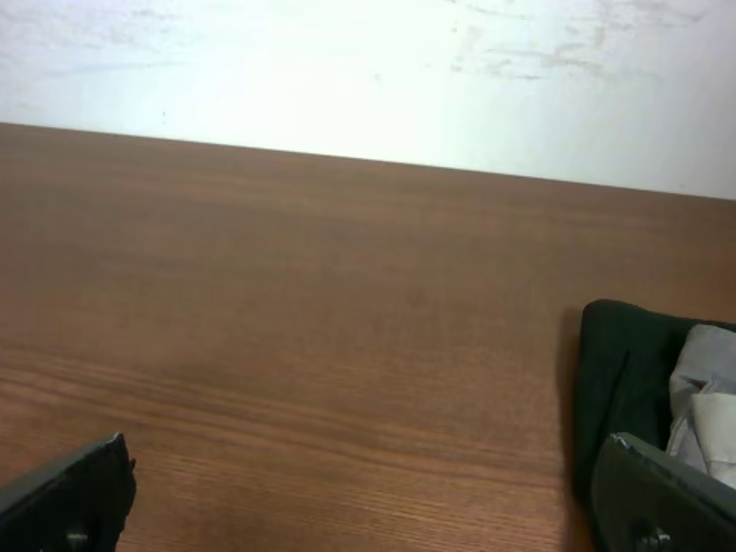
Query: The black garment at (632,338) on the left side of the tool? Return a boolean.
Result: False
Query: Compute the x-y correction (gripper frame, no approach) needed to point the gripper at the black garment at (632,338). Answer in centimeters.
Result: Right: 18 centimeters; down: 11 centimeters.
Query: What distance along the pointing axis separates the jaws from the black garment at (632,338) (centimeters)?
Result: 22 centimeters.
